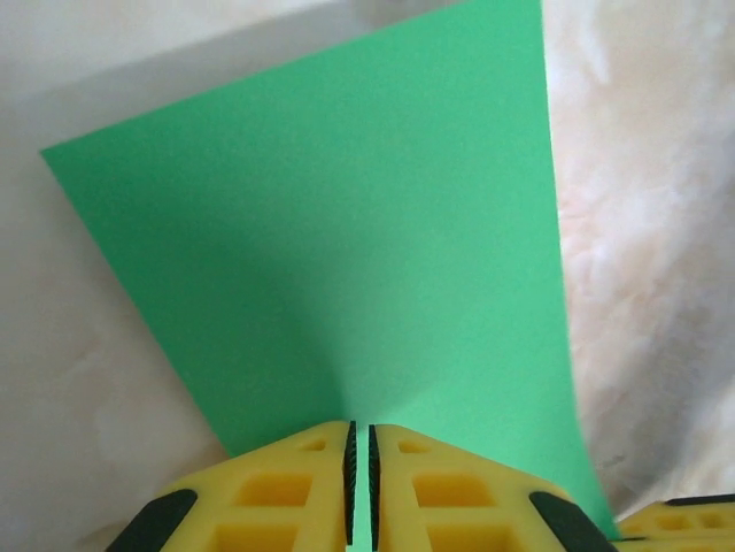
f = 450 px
Between the spot at [683, 529] and the spot at [296, 291], the one that comes first in depth is the spot at [296, 291].
The spot at [296, 291] and the spot at [683, 529] are 16.8 cm apart.
The camera is separated from the spot at [654, 516] by 16.6 cm.
Measured from the camera, the spot at [559, 317] is 13.5 cm away.
The depth of the spot at [675, 357] is 18.8 cm.
The camera is separated from the spot at [52, 232] by 6.7 cm.
The 3D distance between the spot at [654, 516] and the spot at [559, 317] comes to 9.6 cm.
